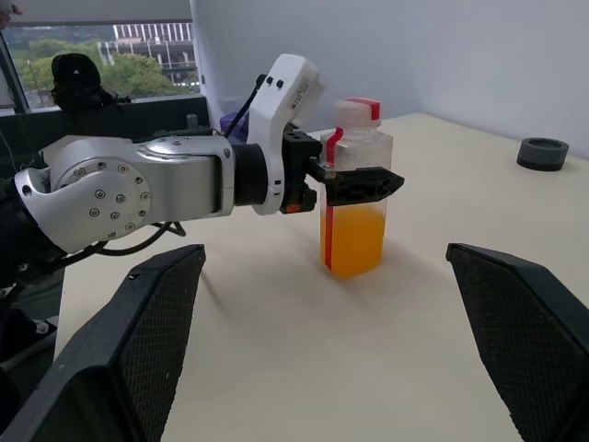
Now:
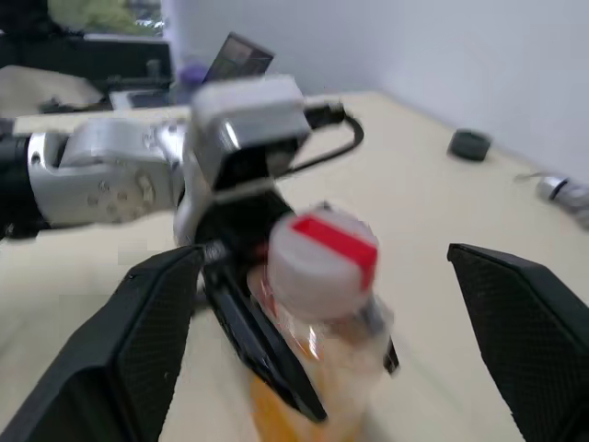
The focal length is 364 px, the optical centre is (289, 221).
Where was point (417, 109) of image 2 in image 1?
[469, 124]
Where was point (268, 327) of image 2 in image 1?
moved
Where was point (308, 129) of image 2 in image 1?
moved
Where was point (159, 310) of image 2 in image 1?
on the gripper
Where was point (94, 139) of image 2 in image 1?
moved
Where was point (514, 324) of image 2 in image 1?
on the gripper
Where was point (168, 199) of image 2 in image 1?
moved
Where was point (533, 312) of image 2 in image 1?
on the gripper
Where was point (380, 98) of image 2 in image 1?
[427, 119]
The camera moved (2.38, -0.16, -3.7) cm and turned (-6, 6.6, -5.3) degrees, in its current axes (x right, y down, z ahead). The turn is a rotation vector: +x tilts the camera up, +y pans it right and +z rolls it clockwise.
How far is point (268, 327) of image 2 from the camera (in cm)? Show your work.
Match in image 1: it moved, so can't triangulate
Estimated depth ≈ 14.0 cm
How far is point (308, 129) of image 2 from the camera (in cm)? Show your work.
Match in image 1: it moved, so can't triangulate
Estimated depth ≈ 15.3 cm
